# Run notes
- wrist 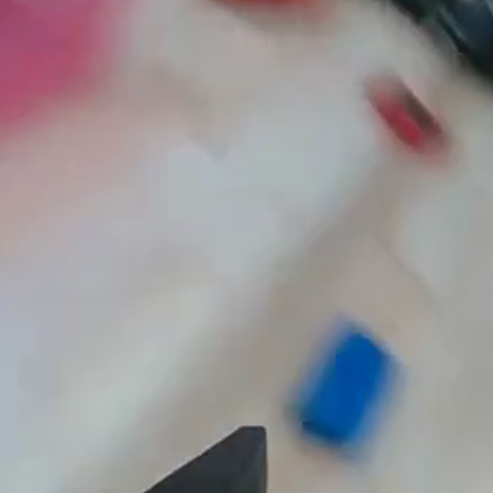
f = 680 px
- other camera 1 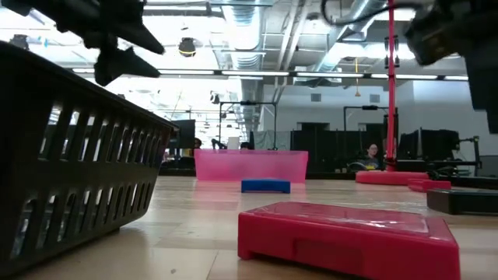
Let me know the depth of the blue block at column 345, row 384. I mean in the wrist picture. Maybe 13.1 in.
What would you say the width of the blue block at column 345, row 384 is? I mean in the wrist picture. I'd estimate 1.5 in.
